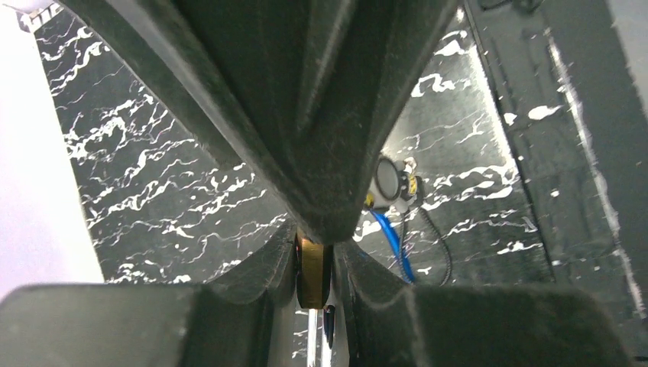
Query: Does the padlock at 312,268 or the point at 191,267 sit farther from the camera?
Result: The point at 191,267
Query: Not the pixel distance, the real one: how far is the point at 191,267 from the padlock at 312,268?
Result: 48.8 cm
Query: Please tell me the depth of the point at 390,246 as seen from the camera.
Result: 42.2 cm
